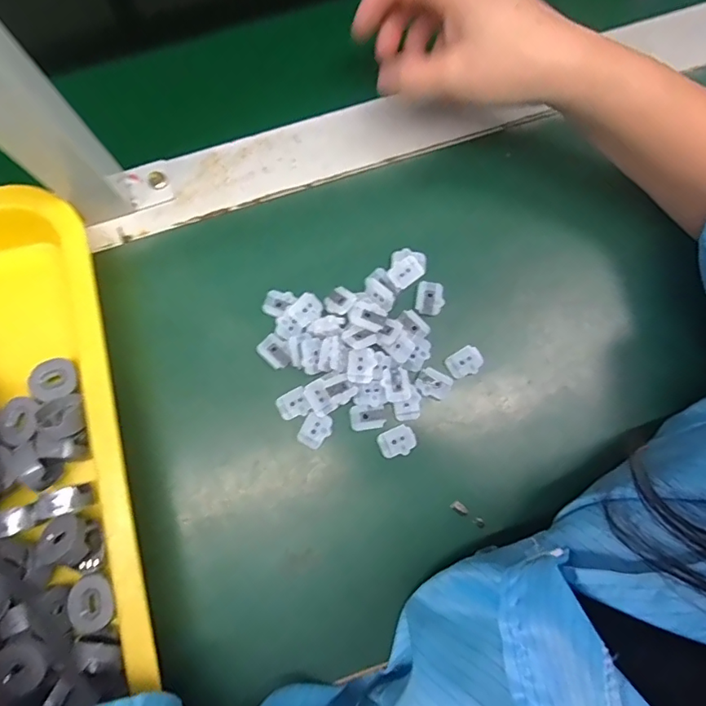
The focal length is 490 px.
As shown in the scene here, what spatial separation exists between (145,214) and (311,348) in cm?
14.7

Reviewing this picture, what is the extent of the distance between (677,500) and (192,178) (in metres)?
0.33

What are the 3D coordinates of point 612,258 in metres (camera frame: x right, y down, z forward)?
(0.180, -0.065, 0.339)

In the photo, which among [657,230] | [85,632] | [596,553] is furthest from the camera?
[657,230]

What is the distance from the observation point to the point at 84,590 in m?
0.27

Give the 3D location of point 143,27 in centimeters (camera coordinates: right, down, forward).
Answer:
(-29.2, -45.5, 68.4)

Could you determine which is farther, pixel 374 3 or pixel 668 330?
pixel 668 330

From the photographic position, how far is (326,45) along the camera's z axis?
1.228 feet

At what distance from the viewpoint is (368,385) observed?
0.993 ft

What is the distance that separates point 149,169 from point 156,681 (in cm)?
30.2

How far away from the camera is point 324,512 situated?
40.5 centimetres

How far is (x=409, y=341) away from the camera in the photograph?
303 mm

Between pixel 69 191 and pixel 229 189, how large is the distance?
9.5 centimetres

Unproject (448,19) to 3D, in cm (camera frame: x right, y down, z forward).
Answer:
(5.2, -18.2, 26.7)

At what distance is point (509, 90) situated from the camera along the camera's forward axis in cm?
26.8

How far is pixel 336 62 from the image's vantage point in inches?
15.03

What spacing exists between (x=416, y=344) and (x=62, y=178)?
8.98 inches

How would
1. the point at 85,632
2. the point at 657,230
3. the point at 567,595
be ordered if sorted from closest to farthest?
the point at 567,595 → the point at 85,632 → the point at 657,230

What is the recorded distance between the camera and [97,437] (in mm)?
268

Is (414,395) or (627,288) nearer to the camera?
(414,395)

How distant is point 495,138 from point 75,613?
38.9cm

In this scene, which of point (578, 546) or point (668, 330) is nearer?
point (578, 546)

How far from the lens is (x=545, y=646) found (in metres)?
0.18
